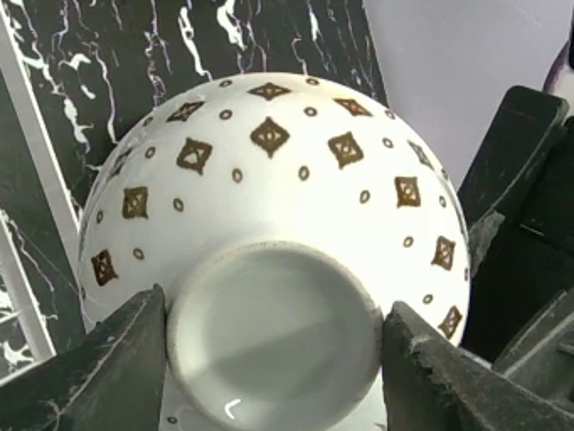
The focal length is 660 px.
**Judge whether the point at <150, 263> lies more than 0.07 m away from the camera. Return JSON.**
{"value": true}

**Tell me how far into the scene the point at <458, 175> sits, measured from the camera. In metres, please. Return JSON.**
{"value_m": 0.778}

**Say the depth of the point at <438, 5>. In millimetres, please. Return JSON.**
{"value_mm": 733}

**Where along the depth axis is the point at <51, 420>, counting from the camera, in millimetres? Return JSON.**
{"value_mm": 75}

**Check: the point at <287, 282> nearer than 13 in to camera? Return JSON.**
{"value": true}

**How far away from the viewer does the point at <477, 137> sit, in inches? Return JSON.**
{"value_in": 29.7}

